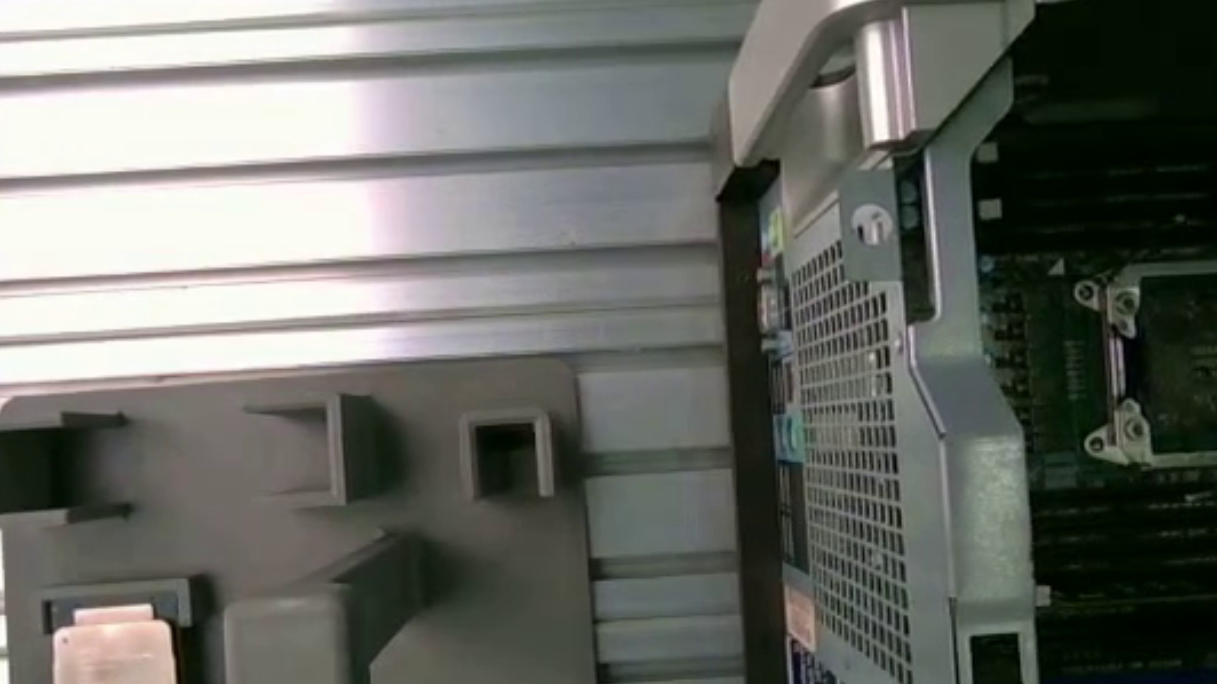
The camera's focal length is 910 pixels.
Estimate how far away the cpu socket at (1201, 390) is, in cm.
33.6
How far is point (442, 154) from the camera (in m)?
0.351
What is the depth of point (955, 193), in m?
0.196
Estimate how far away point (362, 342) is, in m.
0.348
